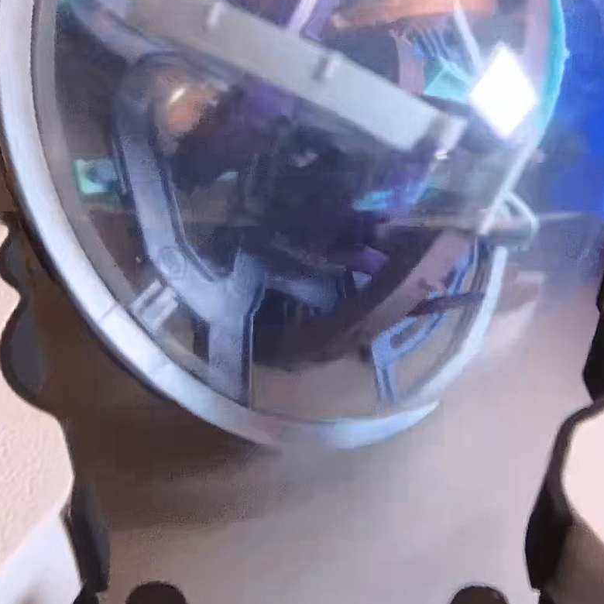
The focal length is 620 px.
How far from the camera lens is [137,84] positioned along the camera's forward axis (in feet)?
0.370

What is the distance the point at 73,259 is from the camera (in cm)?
11.8

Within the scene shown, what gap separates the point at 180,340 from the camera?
4.80 inches

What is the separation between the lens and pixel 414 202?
11.1 cm

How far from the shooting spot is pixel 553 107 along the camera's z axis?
0.112 meters

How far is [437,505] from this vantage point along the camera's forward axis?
0.635 feet

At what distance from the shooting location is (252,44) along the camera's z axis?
0.348ft

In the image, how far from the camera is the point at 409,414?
140 mm

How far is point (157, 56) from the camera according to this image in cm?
11.1
